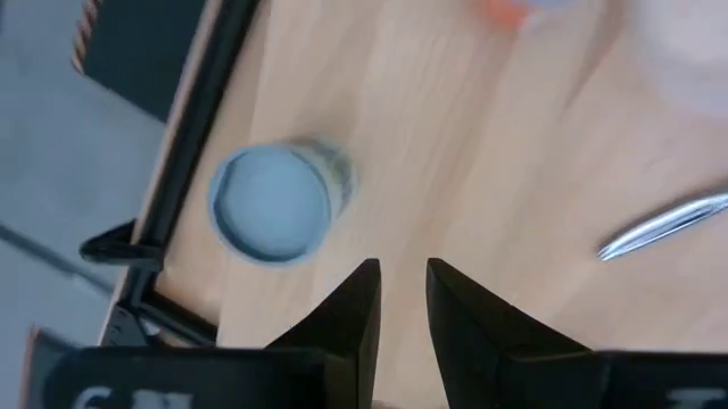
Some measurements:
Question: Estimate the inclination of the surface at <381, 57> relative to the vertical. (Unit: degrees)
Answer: 90°

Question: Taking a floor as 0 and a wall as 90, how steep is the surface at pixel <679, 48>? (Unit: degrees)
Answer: 4°

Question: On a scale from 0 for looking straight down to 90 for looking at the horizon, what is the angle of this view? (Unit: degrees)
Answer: 18°

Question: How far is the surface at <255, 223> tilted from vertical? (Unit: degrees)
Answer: 85°

